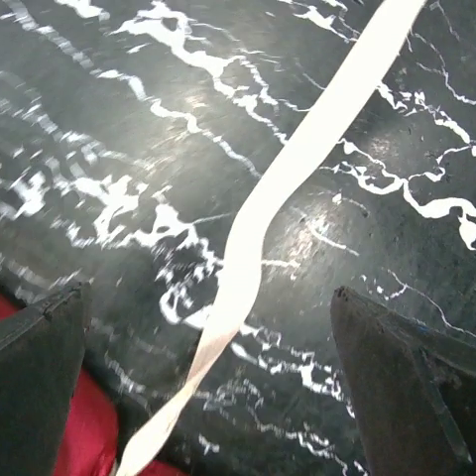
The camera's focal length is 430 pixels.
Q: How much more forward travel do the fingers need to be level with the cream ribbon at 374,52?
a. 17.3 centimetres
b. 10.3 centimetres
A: a.
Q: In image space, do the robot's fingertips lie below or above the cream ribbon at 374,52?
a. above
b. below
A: b.
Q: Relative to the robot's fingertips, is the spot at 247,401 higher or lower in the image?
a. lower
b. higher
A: a.
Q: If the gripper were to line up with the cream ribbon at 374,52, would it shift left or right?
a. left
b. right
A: b.
